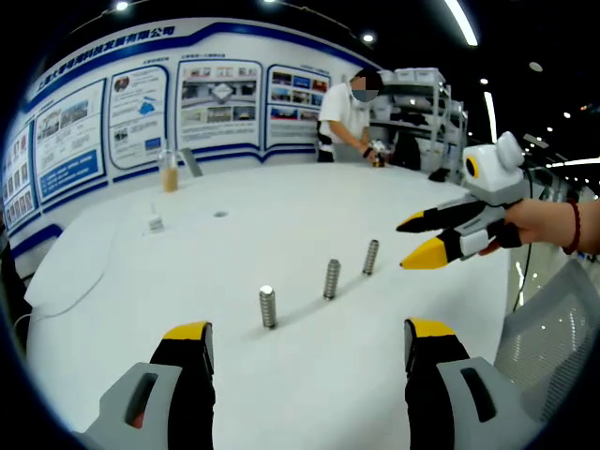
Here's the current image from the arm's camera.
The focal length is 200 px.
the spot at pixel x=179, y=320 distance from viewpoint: 19.1cm
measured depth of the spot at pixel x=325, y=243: 37.7cm
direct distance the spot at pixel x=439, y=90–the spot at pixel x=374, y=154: 152.5cm
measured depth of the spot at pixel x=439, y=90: 148.8cm
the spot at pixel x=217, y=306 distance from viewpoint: 22.3cm
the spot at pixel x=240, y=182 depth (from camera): 78.9cm
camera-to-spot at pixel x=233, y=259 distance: 31.5cm
